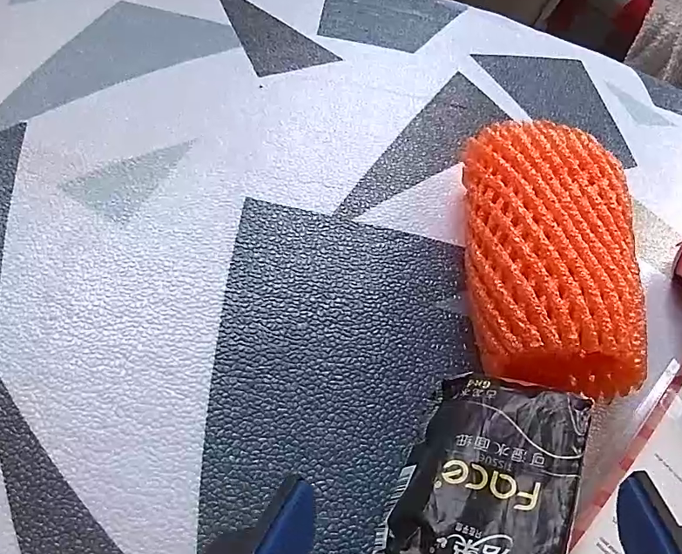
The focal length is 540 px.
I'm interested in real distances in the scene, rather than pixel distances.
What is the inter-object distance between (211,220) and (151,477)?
0.10 m

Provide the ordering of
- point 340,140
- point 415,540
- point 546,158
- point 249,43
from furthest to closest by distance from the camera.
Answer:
point 249,43 > point 340,140 > point 546,158 > point 415,540

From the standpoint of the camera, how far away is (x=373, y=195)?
0.23m

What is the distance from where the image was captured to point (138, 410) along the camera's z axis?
0.505ft

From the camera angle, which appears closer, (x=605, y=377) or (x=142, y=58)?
(x=605, y=377)

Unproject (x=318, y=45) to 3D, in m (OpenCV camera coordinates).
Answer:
(-0.019, -0.137, 0.300)

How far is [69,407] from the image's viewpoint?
15.0 cm

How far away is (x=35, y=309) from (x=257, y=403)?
88mm

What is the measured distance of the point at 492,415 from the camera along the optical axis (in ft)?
0.46

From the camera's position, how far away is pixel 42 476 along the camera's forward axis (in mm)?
135

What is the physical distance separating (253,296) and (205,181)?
0.200 ft

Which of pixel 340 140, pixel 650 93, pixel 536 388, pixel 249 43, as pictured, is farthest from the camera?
pixel 650 93

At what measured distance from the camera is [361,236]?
0.21m

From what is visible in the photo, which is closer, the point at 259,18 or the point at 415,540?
the point at 415,540

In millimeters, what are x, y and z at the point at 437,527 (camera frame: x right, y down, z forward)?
(22, 62, 121)

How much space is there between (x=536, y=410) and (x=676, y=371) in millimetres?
87

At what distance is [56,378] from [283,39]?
0.751ft

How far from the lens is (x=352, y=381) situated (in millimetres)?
171

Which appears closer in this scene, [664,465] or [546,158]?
[664,465]

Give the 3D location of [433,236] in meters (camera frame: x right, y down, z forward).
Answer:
(0.037, -0.017, 0.217)

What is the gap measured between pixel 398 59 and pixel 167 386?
0.23 meters

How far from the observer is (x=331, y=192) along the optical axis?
0.732 feet

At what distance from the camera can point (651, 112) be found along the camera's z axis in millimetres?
347
